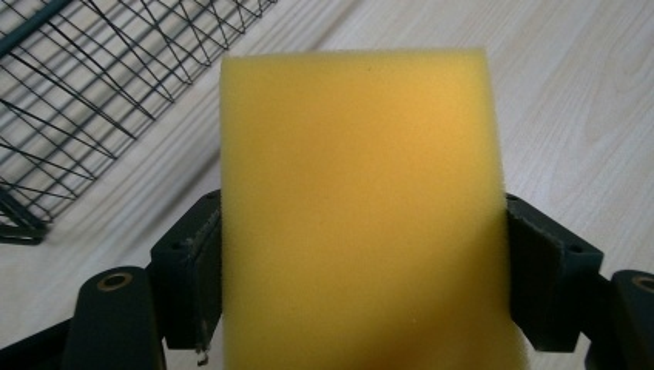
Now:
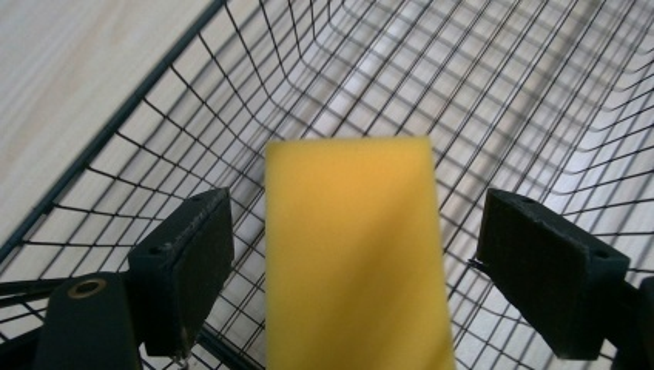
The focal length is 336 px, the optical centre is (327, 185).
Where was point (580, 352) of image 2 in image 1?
on the gripper
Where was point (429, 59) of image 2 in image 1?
out of view
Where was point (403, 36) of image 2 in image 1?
out of view
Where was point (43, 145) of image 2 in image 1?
out of view
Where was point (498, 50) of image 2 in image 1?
out of view
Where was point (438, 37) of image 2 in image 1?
out of view
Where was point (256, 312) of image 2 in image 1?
out of view
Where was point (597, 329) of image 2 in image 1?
on the gripper
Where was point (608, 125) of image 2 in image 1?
out of view
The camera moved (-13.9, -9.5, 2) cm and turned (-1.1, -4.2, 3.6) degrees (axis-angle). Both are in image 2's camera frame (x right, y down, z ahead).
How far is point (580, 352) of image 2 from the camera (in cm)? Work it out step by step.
Same point in image 1: it moves with the camera, so can't triangulate
Estimated depth ≈ 6.6 cm
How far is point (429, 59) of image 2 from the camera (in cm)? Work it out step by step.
Same point in image 1: out of view, so can't triangulate
Estimated depth ≈ 17.5 cm
